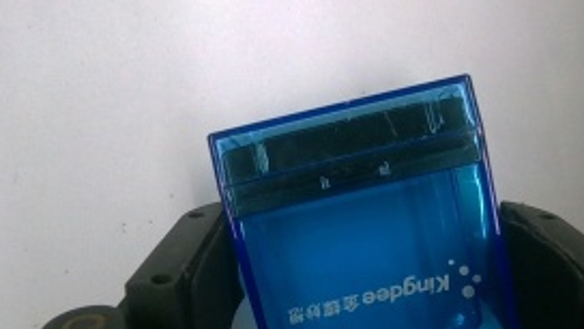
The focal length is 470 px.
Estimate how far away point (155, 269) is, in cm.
6.9
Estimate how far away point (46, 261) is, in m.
0.11
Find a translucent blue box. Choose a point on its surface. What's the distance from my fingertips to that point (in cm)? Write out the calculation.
Where the fingertips would meet: at (364, 250), depth ≈ 11.2 cm
Translucent blue box: at (355, 183), depth ≈ 7.8 cm
Forward = object depth − fingertip depth = 7.8 − 11.2 = -3.4 cm
Right of the fingertips ≈ -0.4 cm
Down from the fingertips ≈ -1.3 cm
Straight-line distance = √(forward² + right² + down²) = √((-3.4)² + (-0.4)² + (-1.3)²) = 3.7 cm
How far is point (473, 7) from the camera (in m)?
0.11
